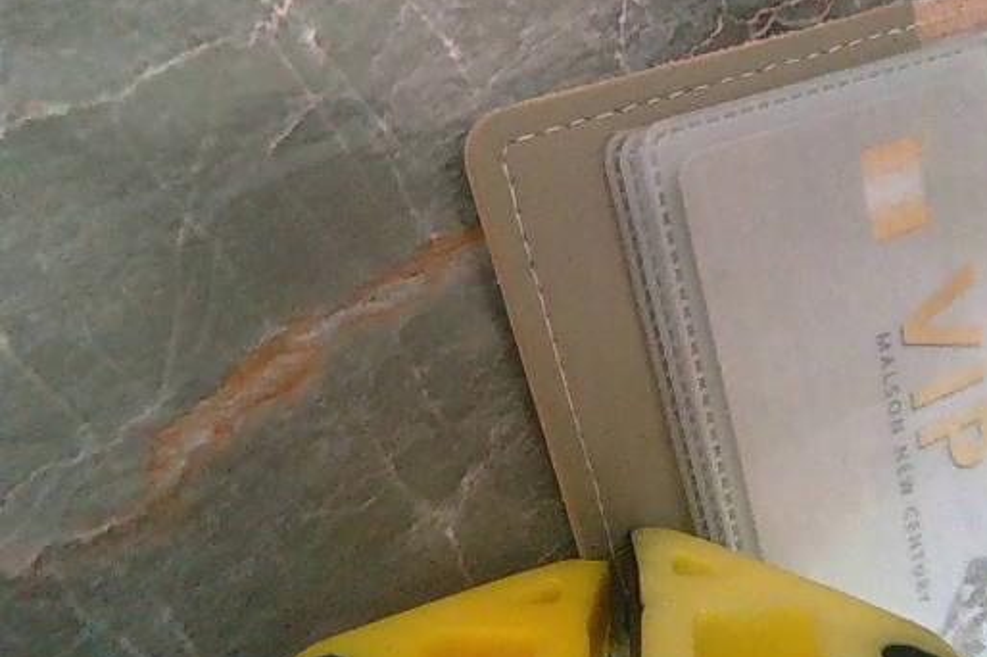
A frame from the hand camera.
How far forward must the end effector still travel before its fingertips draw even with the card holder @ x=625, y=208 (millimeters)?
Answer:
9 mm.
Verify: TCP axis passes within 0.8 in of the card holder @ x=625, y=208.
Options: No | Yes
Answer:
No
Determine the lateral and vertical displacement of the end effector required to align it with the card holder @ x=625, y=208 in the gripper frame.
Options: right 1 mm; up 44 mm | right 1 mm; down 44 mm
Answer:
right 1 mm; up 44 mm
